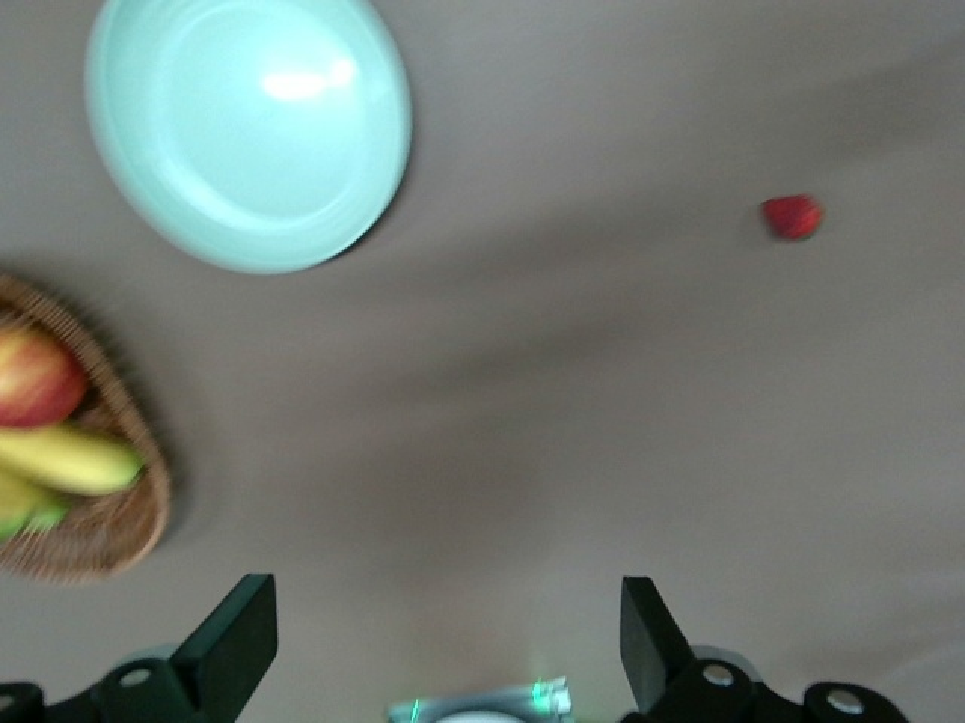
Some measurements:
**Question:** Which sideways direction, as seen in the image, moves the gripper away from the mint-green plate at [252, 119]?
**Answer:** right

**Question:** Moving the strawberry at [792, 217] toward the mint-green plate at [252, 119]: is that a move to the left or to the right in this view?
**Answer:** left

